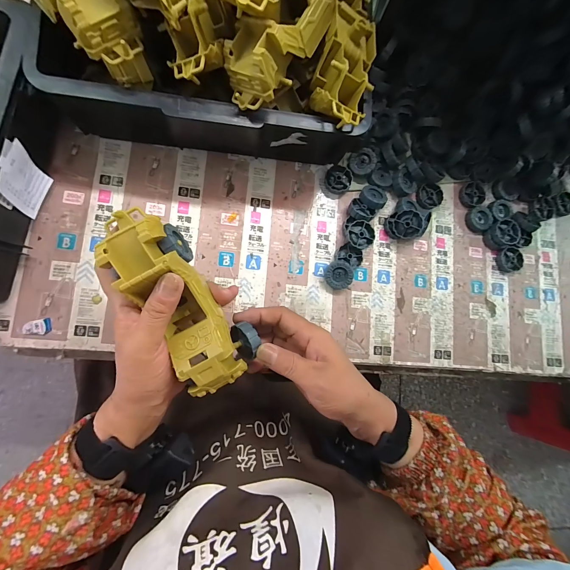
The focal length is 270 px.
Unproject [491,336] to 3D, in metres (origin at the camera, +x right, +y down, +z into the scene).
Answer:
(0.310, 0.077, 0.412)

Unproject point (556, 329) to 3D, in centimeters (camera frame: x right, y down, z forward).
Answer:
(41.3, 6.8, 41.7)

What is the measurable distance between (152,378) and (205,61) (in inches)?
11.26

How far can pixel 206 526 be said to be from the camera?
0.217m

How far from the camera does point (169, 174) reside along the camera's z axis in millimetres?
365

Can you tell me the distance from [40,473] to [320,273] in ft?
1.132

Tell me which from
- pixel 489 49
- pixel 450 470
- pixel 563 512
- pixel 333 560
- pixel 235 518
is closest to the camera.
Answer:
pixel 333 560

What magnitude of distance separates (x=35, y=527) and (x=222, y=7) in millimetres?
462

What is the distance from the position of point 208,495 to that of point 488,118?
59.5cm

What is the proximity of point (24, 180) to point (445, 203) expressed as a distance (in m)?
0.548

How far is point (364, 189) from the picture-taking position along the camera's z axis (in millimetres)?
394

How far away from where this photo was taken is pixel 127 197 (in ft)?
1.152

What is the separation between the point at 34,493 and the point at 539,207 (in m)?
0.712

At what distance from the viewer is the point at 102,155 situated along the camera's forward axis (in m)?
0.352

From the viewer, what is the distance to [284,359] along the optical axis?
0.257m

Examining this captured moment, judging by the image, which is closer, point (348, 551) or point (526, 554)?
point (348, 551)

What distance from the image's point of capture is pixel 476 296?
0.418m

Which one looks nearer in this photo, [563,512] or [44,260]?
[44,260]

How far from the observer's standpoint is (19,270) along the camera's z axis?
0.324 metres

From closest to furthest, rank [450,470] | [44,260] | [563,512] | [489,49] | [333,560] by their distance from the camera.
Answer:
[333,560] → [450,470] → [44,260] → [489,49] → [563,512]

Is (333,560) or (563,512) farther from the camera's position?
(563,512)

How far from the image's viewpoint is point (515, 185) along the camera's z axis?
43.9cm

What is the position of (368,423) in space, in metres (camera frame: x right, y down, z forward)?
(0.081, 0.134, 0.265)
